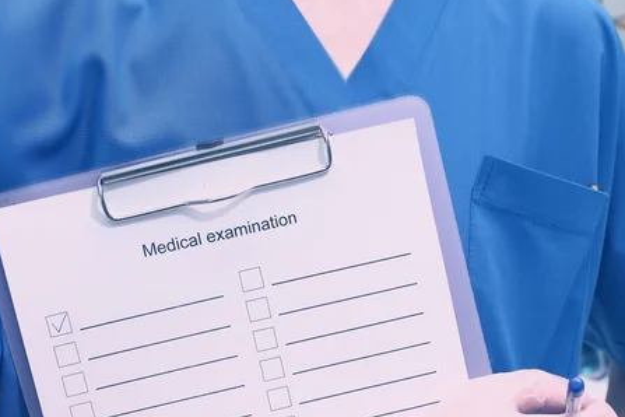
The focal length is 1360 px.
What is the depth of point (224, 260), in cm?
64.3
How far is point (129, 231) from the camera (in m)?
0.64
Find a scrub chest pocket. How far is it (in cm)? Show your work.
Location: (534, 265)
Edges: (526, 167), (540, 368)
Size in the image = √((540 - 526)² + (368 - 167)²) = 201 px
Physical size ≈ 10.6 cm
Depth = focal length × physical size / size in the image = 1360 × 10.6 / 201 = 71.7 cm
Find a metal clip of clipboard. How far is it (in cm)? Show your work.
Location: (220, 157)
Edges: (99, 199), (329, 146)
Size in the image = √((329 - 99)² + (199 - 146)²) = 236 px
Physical size ≈ 11.1 cm
Depth = focal length × physical size / size in the image = 1360 × 11.1 / 236 = 64.0 cm
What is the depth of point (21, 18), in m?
0.69
